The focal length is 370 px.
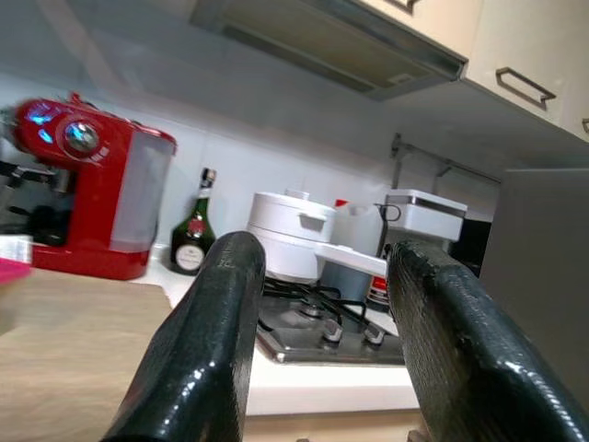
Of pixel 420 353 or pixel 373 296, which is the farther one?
pixel 373 296

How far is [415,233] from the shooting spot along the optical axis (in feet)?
3.551

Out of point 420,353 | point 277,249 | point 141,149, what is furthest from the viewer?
point 277,249

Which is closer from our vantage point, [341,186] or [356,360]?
[356,360]

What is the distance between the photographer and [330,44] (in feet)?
2.766

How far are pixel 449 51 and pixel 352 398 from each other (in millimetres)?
733

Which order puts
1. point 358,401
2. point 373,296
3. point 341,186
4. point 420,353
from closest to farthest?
point 420,353 → point 358,401 → point 373,296 → point 341,186

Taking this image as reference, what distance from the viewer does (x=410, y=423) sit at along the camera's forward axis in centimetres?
49.6

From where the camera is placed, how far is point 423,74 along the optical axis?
2.872 ft

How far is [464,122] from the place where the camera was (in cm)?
110.9

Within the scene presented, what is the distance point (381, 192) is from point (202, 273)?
110.5cm

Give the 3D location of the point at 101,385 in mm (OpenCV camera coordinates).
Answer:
(-166, 144, 316)

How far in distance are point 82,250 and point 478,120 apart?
104.4 cm

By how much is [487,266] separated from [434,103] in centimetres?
66.9

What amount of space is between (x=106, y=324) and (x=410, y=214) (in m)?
0.820

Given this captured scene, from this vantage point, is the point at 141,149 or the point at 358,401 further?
the point at 141,149

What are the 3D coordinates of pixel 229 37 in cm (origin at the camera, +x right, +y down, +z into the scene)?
(-16.0, -44.3, 90.7)

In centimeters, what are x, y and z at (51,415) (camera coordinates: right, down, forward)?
(-19.4, 15.9, 29.6)

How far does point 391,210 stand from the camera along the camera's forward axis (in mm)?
1086

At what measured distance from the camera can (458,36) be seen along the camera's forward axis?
0.804 m

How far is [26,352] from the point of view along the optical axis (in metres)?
0.334

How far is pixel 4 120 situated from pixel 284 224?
0.506 meters

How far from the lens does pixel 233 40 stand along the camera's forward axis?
91.3cm
